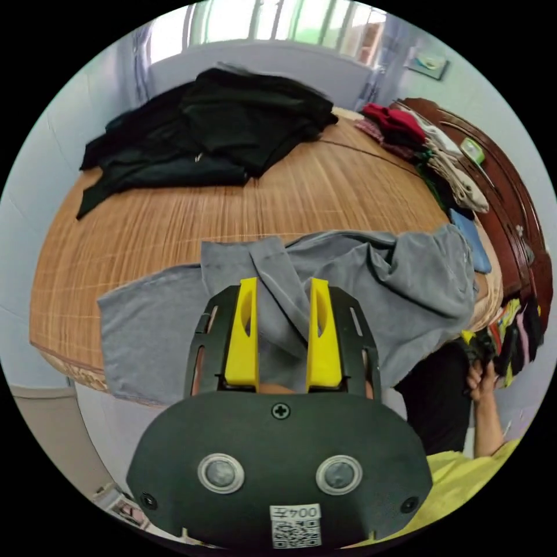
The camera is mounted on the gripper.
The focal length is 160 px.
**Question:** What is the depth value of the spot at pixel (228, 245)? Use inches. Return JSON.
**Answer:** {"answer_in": 14.0}

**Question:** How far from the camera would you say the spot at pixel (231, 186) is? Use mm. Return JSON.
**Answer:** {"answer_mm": 431}

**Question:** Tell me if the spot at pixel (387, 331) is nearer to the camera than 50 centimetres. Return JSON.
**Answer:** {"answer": true}

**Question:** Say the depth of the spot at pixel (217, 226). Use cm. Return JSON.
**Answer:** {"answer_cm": 37.5}

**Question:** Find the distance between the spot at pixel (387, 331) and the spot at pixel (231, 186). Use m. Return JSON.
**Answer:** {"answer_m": 0.583}

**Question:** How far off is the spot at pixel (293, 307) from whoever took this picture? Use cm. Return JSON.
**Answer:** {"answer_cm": 30.4}

